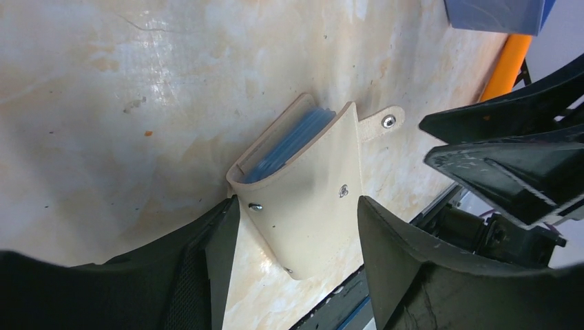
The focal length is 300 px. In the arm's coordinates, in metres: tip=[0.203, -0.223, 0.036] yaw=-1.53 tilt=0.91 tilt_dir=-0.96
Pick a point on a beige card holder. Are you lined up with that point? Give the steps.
Beige card holder: at (299, 203)
Spot straight below the gripper: (290, 200)
Error right in the image ≈ 0.006 m
Error up in the image ≈ -0.004 m
Image right, in the arm's axes = (cos(yaw), sin(yaw)) = (cos(-1.53), sin(-1.53)) = (0.041, -0.999)
Image up, in the arm's axes = (-sin(yaw), cos(yaw)) = (0.999, 0.041)
Move = error right * image right + error up * image up = 0.006 * (0.041, -0.999) + (-0.004) * (0.999, 0.041) = (-0.004, -0.006) m
New position = tip + move = (0.203, -0.223) + (-0.004, -0.006) = (0.199, -0.229) m
Distance to move = sqrt((-0.004)^2 + (-0.006)^2) = 0.007 m
Lined up (within 0.02 m)? 0.007 < 0.02, so yes
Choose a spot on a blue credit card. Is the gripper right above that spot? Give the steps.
Blue credit card: at (317, 118)
Spot straight below the gripper: (290, 200)
Error right in the image ≈ 0.033 m
Error up in the image ≈ 0.034 m
Image right, in the arm's axes = (cos(yaw), sin(yaw)) = (cos(-1.53), sin(-1.53)) = (0.041, -0.999)
Image up, in the arm's axes = (-sin(yaw), cos(yaw)) = (0.999, 0.041)
Move = error right * image right + error up * image up = 0.033 * (0.041, -0.999) + 0.034 * (0.999, 0.041) = (0.035, -0.032) m
New position = tip + move = (0.203, -0.223) + (0.035, -0.032) = (0.238, -0.255) m
Distance to move = sqrt(0.035^2 + (-0.032)^2) = 0.047 m
Lined up (within 0.02 m)? 0.047 >= 0.02, so no
